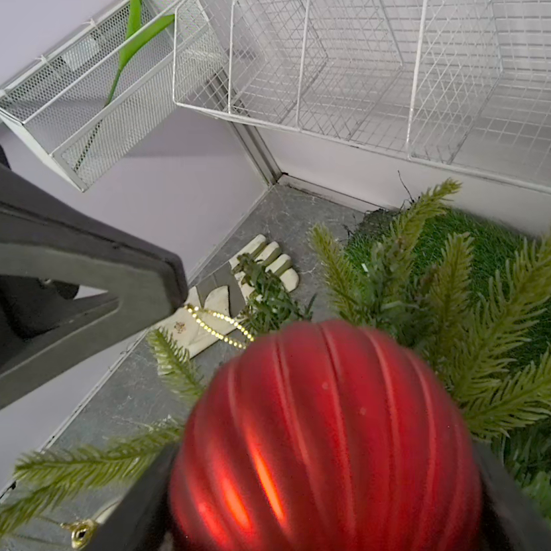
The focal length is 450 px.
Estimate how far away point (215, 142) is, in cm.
82.6
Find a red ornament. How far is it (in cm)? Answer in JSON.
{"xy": [325, 491], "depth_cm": 6.4}
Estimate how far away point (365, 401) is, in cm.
7.1
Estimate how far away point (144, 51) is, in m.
0.639
